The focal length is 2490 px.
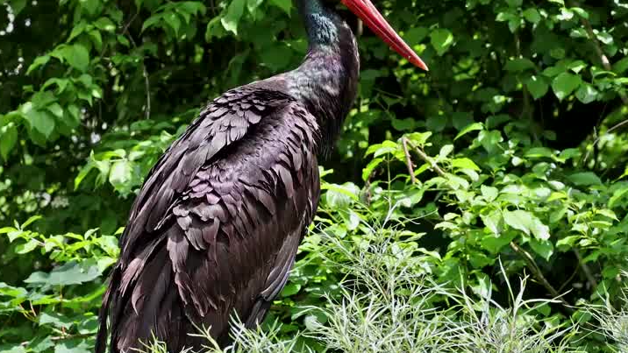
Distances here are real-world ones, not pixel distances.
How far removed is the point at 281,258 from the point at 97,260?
1.92 feet

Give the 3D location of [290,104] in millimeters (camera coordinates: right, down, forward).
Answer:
(-74, -229, 7927)

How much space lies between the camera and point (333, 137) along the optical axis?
8.44 metres

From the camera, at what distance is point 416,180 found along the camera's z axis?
785cm

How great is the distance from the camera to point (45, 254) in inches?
399

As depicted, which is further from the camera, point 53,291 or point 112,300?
point 53,291

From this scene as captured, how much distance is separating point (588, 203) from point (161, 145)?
1.49m

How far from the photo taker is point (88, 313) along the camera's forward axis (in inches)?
320

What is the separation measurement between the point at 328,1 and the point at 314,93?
571 millimetres

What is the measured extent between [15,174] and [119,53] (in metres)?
1.14

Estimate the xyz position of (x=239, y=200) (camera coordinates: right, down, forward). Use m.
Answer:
(-0.22, 0.07, 7.41)

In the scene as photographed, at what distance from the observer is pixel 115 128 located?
9.83 meters

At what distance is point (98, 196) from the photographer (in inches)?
374

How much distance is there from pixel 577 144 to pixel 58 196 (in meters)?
2.22

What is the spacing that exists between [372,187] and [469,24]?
66.2 inches

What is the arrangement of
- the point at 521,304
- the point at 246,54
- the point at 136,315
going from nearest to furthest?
the point at 521,304, the point at 136,315, the point at 246,54

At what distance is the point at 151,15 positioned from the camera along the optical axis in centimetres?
1018

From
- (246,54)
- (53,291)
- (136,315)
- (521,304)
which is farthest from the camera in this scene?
(246,54)

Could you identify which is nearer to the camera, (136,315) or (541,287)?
(136,315)

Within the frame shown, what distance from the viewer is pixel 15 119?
8.64m

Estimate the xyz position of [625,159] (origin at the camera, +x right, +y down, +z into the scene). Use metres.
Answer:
(1.24, -0.07, 9.91)

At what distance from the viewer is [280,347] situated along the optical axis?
3.88m

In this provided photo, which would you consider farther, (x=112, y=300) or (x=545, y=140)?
(x=545, y=140)
